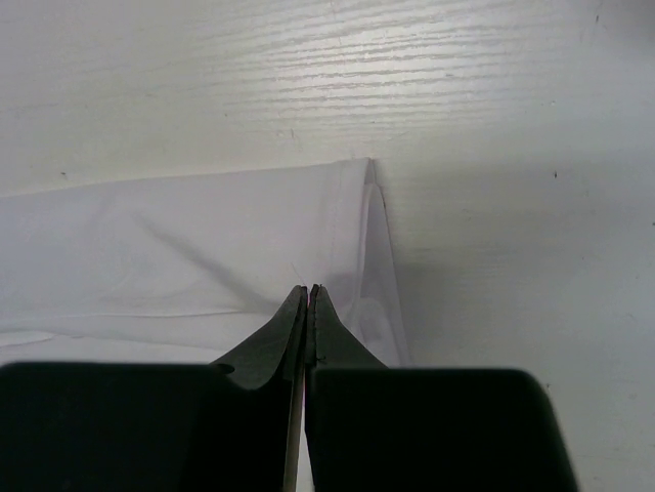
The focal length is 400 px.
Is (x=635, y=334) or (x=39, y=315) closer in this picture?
(x=635, y=334)

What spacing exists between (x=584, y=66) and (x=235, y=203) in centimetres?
18.1

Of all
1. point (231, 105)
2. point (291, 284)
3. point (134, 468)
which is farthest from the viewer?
point (291, 284)

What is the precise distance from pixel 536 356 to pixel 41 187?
12.34 inches

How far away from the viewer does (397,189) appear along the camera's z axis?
0.205 meters

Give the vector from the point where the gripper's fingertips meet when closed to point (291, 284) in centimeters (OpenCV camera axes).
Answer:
(-1.5, 0.2, 8.4)

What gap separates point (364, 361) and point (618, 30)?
18.3 centimetres

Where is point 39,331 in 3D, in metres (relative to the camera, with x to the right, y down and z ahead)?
(-0.210, 0.058, 0.289)

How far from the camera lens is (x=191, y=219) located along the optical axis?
23.6cm

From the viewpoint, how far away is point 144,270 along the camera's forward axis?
0.253 m

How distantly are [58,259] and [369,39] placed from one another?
0.240 metres

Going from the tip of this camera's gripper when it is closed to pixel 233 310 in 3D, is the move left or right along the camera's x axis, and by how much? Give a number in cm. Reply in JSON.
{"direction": "left", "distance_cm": 5.2}

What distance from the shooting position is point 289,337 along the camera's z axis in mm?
95

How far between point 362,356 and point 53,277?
270 millimetres

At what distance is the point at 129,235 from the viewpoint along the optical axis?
9.78 inches

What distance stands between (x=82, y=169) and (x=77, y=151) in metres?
0.011

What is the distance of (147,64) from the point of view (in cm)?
21.5

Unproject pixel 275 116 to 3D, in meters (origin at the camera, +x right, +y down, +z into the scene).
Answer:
(-0.027, -0.071, 0.208)

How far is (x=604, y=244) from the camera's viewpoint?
7.52 inches

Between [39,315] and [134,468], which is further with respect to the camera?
[39,315]

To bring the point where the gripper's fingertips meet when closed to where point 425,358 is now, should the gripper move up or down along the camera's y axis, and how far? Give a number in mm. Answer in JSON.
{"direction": "down", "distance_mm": 44}

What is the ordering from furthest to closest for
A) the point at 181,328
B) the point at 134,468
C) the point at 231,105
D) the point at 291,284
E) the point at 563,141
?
the point at 181,328, the point at 291,284, the point at 231,105, the point at 563,141, the point at 134,468

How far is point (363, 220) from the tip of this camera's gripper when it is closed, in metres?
0.077

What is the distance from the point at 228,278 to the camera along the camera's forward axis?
24.1 centimetres

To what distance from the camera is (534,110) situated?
0.596 feet

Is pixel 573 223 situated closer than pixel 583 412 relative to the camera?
Yes

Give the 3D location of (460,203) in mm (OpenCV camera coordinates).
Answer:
(66, -24, 201)
